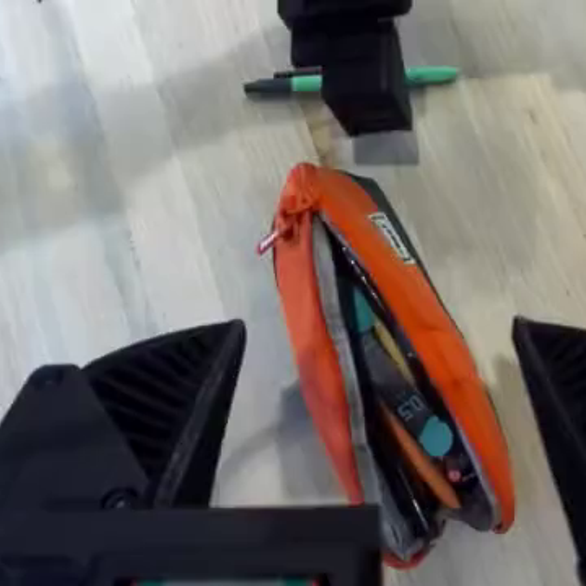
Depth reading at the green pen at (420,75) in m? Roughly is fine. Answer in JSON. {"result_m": 0.40}
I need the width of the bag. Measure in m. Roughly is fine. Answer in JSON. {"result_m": 0.09}
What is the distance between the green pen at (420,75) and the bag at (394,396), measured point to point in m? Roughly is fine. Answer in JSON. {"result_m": 0.21}
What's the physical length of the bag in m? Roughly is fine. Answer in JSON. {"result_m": 0.21}
